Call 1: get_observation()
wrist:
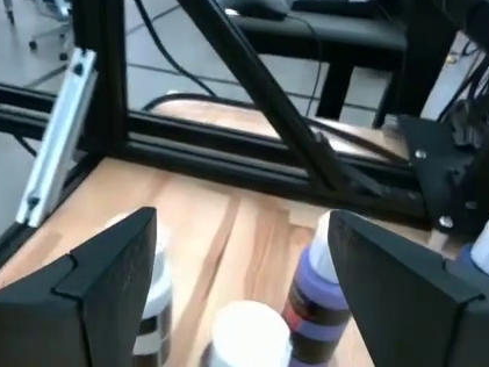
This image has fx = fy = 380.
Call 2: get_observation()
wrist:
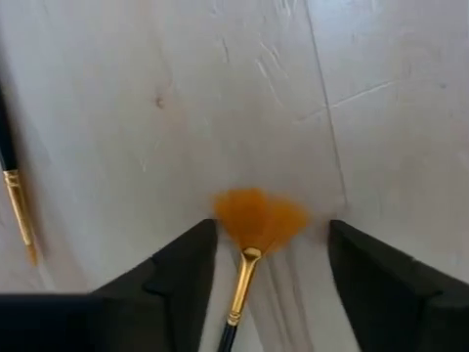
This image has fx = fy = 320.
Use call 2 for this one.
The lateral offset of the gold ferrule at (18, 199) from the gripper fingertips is 82 millimetres to the left.
